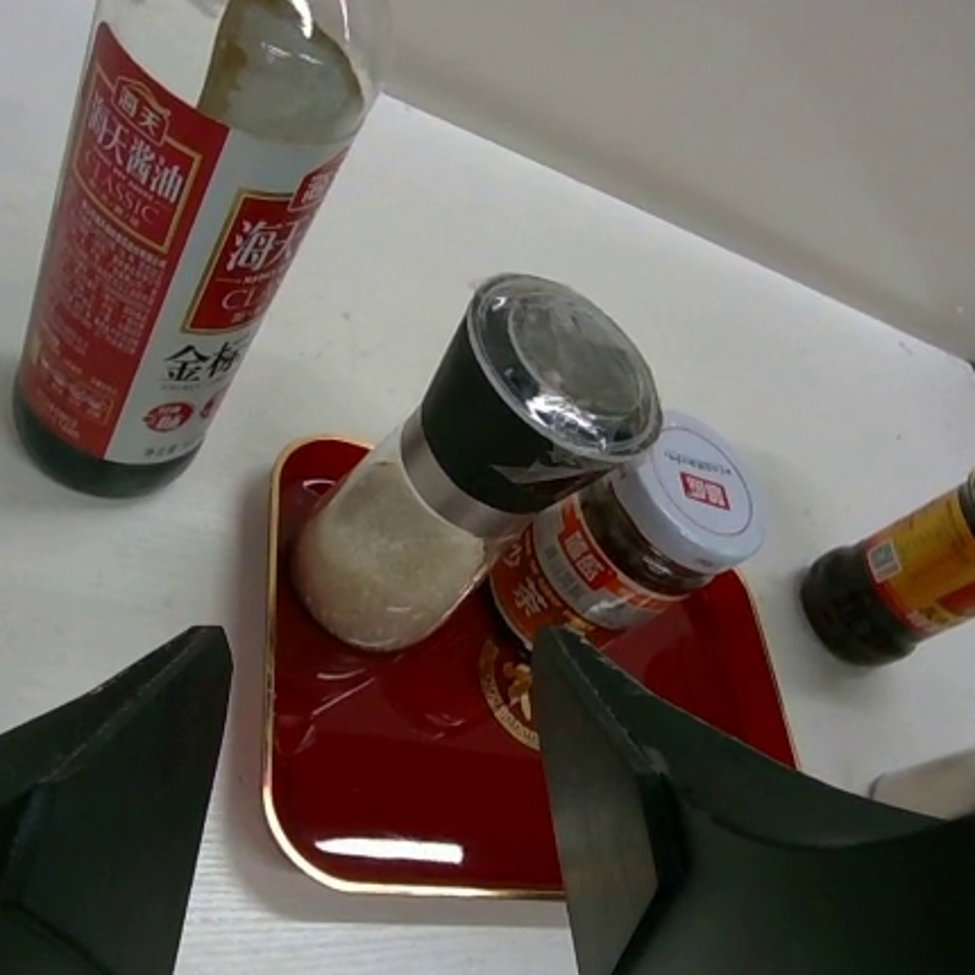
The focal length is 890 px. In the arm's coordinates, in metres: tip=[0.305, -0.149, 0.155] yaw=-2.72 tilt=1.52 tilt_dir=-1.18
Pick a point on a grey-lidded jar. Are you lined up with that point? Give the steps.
Grey-lidded jar: at (540, 400)
Going straight down, the gripper lands at: (145, 866)
Error right in the image ≈ 0.048 m
Error up in the image ≈ 0.087 m
Image right, in the arm's axes = (cos(yaw), sin(yaw)) = (cos(-2.72), sin(-2.72)) = (-0.912, -0.409)
Image up, in the arm's axes = (-sin(yaw), cos(yaw)) = (0.409, -0.912)
Move = error right × image right + error up × image up = 0.048 × (-0.912, -0.409) + 0.087 × (0.409, -0.912) = (-0.008, -0.099) m
New position = tip + move = (0.305, -0.149) + (-0.008, -0.099) = (0.297, -0.248) m
Distance to move = √((-0.008)² + (-0.099)²) = 0.099 m
Lined up (within 0.02 m)? 0.099 ≥ 0.02, so no
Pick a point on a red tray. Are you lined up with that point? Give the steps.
Red tray: at (404, 785)
Going straight down, the gripper lands at: (145, 866)
Error right in the image ≈ 0.082 m
Error up in the image ≈ 0.039 m
Image right, in the arm's axes = (cos(yaw), sin(yaw)) = (cos(-2.72), sin(-2.72)) = (-0.912, -0.409)
Image up, in the arm's axes = (-sin(yaw), cos(yaw)) = (0.409, -0.912)
Move = error right × image right + error up × image up = 0.082 × (-0.912, -0.409) + 0.039 × (0.409, -0.912) = (-0.059, -0.069) m
New position = tip + move = (0.305, -0.149) + (-0.059, -0.069) = (0.246, -0.218) m
Distance to move = √((-0.059)² + (-0.069)²) = 0.091 m
Lined up (within 0.02 m)? 0.091 ≥ 0.02, so no
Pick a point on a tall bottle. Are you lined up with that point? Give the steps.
Tall bottle: at (223, 105)
Going straight down, the gripper lands at: (145, 866)
Error right in the image ≈ -0.046 m, ignoring height (the point only appears right of the landing spot because of the viewpoint)
Error up in the image ≈ 0.110 m
Image right, in the arm's axes = (cos(yaw), sin(yaw)) = (cos(-2.72), sin(-2.72)) = (-0.912, -0.409)
Image up, in the arm's axes = (-sin(yaw), cos(yaw)) = (0.409, -0.912)
Move = error right × image right + error up × image up = -0.046 × (-0.912, -0.409) + 0.110 × (0.409, -0.912) = (0.087, -0.082) m
New position = tip + move = (0.305, -0.149) + (0.087, -0.082) = (0.392, -0.231) m
Distance to move = √(0.087² + (-0.082)²) = 0.120 m
Lined up (within 0.02 m)? 0.120 ≥ 0.02, so no
